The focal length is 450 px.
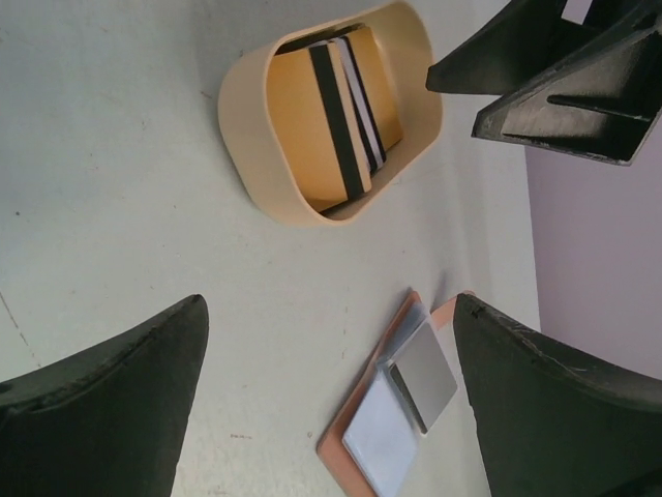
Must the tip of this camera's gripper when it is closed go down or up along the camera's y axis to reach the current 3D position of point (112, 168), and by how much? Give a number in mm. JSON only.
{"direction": "up", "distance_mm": 53}

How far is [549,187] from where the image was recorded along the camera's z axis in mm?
697

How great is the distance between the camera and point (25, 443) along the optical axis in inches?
2.42

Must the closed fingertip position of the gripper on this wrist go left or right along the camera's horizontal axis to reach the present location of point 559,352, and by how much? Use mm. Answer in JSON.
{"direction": "right", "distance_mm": 49}

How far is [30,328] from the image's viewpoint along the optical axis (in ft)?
0.551

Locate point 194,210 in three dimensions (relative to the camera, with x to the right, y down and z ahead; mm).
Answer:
(-68, -19, 224)

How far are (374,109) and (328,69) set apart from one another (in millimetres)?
88

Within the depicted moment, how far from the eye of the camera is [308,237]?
0.944 feet

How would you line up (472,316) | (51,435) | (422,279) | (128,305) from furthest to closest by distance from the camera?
(422,279)
(128,305)
(472,316)
(51,435)

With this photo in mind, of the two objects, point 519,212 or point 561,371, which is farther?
point 519,212

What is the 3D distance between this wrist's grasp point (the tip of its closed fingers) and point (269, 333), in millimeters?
122

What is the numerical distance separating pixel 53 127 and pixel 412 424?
320 mm

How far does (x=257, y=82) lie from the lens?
0.205 metres

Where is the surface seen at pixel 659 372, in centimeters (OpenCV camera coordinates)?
(50.4, 19.0, 67.1)

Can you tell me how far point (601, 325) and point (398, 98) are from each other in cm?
57.3

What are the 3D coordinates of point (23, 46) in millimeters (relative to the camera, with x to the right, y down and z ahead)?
(-117, -77, 168)

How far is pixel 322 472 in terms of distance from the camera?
0.294m

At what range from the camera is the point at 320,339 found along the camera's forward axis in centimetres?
29.5

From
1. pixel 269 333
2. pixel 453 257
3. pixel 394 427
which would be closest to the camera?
pixel 269 333

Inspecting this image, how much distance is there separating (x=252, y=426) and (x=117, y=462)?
17.3cm

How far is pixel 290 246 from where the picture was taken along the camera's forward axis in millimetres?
275

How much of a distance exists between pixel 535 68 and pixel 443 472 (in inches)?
14.49

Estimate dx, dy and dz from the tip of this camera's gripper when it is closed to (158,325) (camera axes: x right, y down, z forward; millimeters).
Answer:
(-43, 1, -37)

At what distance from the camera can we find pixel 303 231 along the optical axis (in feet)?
0.933

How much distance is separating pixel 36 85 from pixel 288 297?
16.3 centimetres

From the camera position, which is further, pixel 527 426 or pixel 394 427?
pixel 394 427
